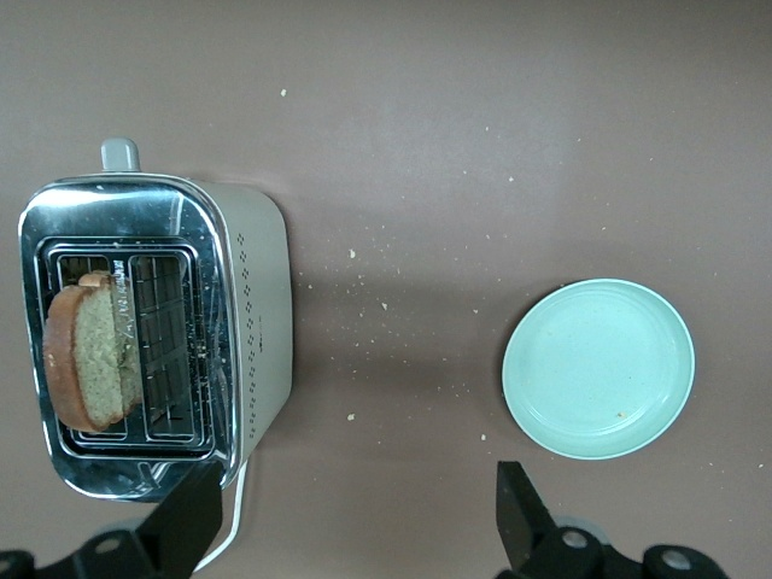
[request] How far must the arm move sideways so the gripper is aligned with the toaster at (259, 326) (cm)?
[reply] Left 9.8cm.
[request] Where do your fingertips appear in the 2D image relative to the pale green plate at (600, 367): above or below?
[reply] Below.
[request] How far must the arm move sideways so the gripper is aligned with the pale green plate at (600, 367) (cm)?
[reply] Right 23.7cm.
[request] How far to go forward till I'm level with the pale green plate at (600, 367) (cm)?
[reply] 33.6cm.
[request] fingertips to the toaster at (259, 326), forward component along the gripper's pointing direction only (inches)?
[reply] 8.9in.
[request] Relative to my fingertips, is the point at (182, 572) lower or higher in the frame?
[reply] Lower.
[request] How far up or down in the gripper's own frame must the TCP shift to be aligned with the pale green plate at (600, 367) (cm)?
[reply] Down 4.6cm.
